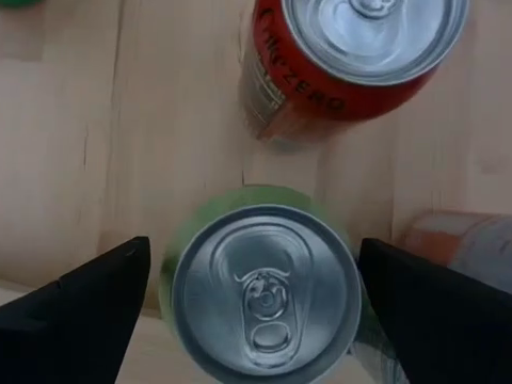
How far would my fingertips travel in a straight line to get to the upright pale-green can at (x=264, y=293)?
1.3 cm
